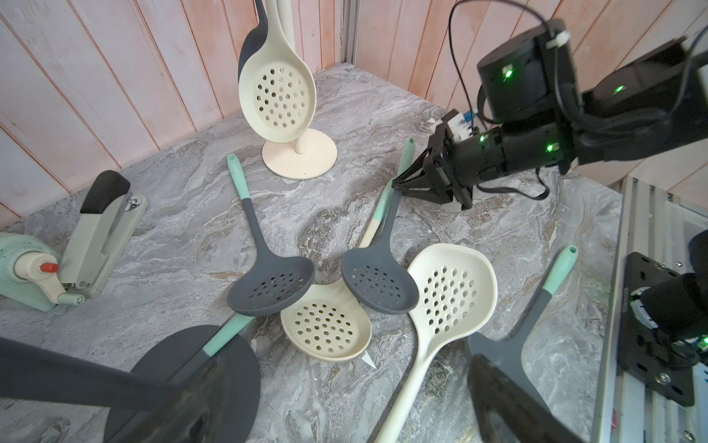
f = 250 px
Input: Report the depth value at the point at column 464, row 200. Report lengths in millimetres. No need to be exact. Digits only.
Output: 333
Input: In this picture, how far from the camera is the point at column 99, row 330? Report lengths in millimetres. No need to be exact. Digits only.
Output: 277
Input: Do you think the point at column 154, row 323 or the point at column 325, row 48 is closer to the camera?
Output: point at column 154, row 323
